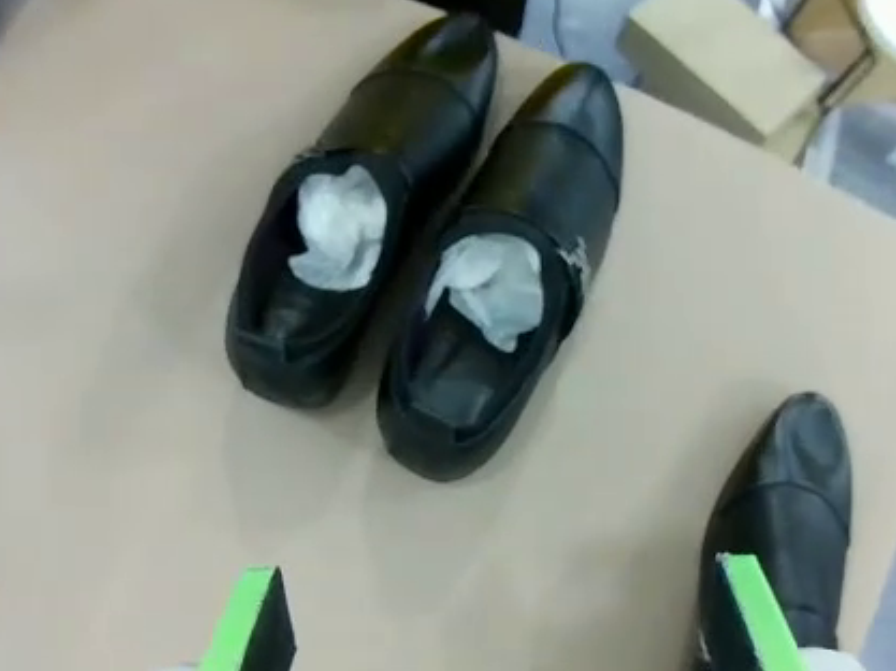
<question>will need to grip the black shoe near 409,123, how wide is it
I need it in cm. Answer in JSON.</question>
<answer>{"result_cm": 7.2}</answer>
